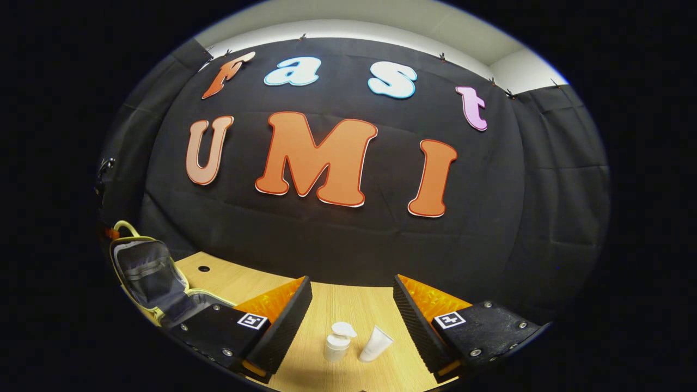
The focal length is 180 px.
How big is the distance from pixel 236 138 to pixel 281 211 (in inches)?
14.08

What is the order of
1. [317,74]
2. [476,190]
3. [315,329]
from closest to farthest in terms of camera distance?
[315,329] < [317,74] < [476,190]

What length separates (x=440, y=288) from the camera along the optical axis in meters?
0.624

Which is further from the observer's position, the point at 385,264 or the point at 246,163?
the point at 385,264

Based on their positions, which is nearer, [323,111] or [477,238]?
[323,111]

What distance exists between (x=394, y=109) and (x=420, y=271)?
703 mm

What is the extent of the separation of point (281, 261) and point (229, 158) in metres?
0.474

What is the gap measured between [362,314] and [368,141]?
2.089ft

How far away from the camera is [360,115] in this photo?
0.520 m

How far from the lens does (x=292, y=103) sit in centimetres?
50.6

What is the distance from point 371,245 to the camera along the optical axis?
1.897 ft

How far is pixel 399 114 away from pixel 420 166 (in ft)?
0.730

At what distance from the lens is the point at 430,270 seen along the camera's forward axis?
607 millimetres

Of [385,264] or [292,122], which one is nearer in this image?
[292,122]

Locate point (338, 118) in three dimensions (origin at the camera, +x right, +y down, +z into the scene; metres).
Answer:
(-0.035, -0.305, 0.518)

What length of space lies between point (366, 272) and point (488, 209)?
0.602m

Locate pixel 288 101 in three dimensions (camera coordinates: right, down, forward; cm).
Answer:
(-22.0, -40.4, 50.5)

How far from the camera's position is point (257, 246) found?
56.8 cm

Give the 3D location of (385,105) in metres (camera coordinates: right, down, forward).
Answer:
(0.125, -0.377, 0.520)

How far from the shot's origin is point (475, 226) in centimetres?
58.7

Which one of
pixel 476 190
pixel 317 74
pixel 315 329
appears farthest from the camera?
pixel 476 190

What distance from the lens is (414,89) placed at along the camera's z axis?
517 millimetres

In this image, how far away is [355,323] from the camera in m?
0.402
